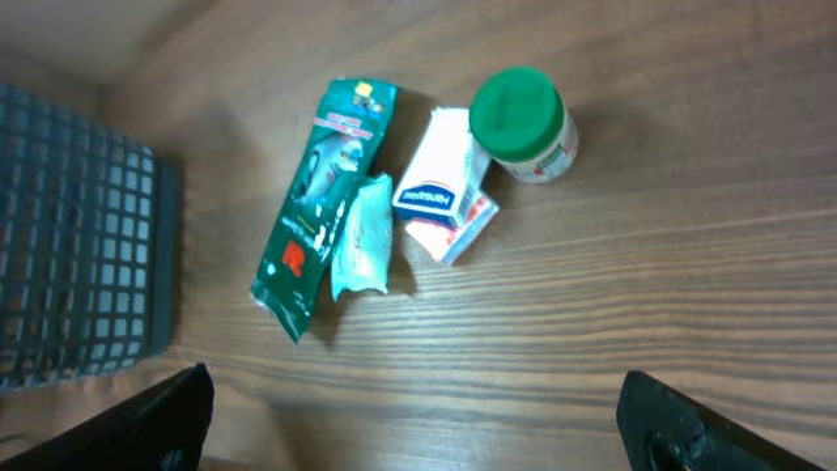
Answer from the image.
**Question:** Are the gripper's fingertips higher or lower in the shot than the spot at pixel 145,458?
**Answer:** higher

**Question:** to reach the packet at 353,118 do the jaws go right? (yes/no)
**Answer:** no

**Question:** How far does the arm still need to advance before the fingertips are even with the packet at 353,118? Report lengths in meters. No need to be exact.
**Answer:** approximately 0.40 m

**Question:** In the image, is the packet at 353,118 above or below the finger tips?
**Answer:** above

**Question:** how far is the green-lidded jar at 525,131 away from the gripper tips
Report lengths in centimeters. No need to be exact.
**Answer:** approximately 24 cm

